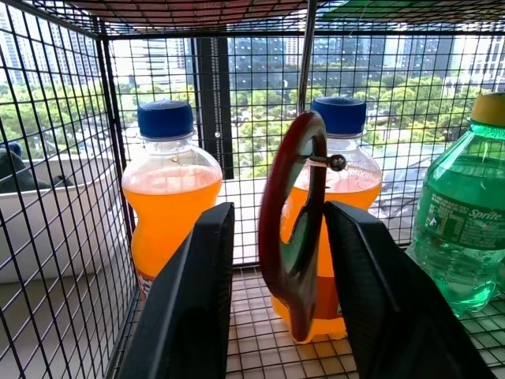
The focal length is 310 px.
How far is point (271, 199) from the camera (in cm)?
7.6
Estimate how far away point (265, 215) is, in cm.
7.6
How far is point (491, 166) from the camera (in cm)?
20.9
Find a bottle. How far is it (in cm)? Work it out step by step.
Position in the image: (166, 170)
Opposite edges: (128, 202), (220, 188)
Span in the image = sqrt((220 - 128)^2 + (202 - 188)^2) = 93 px
Physical span: about 5.6 cm
Distance from the camera = focal length * physical span / span in the image = 310 * 5.6 / 93 = 18.7 cm
